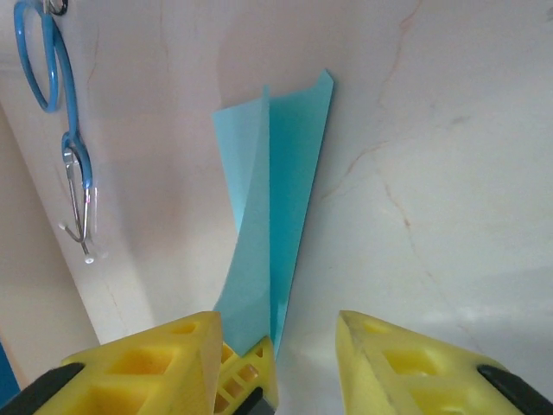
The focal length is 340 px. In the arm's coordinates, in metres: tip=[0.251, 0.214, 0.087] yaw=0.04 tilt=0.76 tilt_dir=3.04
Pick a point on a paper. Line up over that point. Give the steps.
Paper: pixel (270, 137)
Spot straight below the gripper: (402, 238)
Gap right in the image ≈ -0.078 m
Gap up in the image ≈ 0.034 m
Image right, in the arm's axes = (cos(yaw), sin(yaw)) = (cos(0.04), sin(0.04)) = (0.999, 0.040)
Image up, in the arm's axes = (-sin(yaw), cos(yaw)) = (-0.040, 0.999)
Move = gap right × image right + gap up × image up = -0.078 × (0.999, 0.040) + 0.034 × (-0.040, 0.999) = (-0.079, 0.031) m
Goal = tip + move = (0.251, 0.214) + (-0.079, 0.031) = (0.172, 0.245) m
Distance to move = √((-0.079)² + 0.031²) = 0.085 m
Lined up already (within 0.02 m)? 0.085 ≥ 0.02, so no
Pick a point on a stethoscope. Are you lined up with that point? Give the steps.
Stethoscope: pixel (73, 149)
Spot straight below the gripper: (402, 238)
Gap right in the image ≈ -0.398 m
Gap up in the image ≈ -0.014 m (measured parallel to the ground, though from here the point appears above the landing spot)
Image right, in the arm's axes = (cos(yaw), sin(yaw)) = (cos(0.04), sin(0.04)) = (0.999, 0.040)
Image up, in the arm's axes = (-sin(yaw), cos(yaw)) = (-0.040, 0.999)
Move = gap right × image right + gap up × image up = -0.398 × (0.999, 0.040) + (-0.014) × (-0.040, 0.999) = (-0.397, -0.030) m
Goal = tip + move = (0.251, 0.214) + (-0.397, -0.030) = (-0.146, 0.184) m
Distance to move = √((-0.397)² + (-0.030)²) = 0.398 m
Lined up (within 0.02 m)? 0.398 ≥ 0.02, so no
